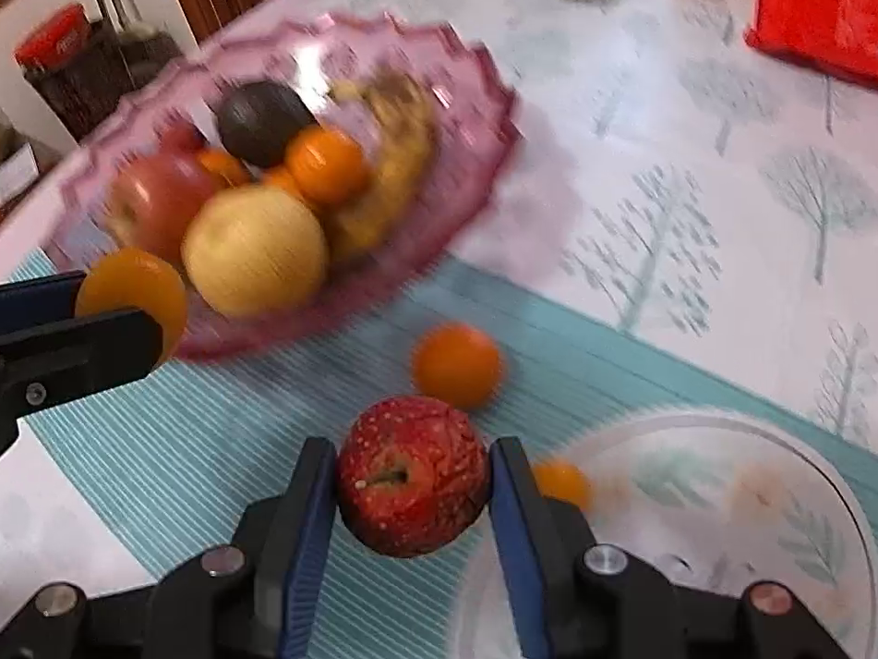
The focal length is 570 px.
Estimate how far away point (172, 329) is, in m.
0.138
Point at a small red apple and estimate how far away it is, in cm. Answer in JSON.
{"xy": [411, 463], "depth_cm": 10.4}
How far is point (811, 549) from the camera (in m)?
0.191
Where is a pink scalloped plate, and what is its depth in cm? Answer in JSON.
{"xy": [329, 51], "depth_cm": 36.6}
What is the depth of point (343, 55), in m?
0.364
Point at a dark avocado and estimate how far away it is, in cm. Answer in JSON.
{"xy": [258, 117], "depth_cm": 32.5}
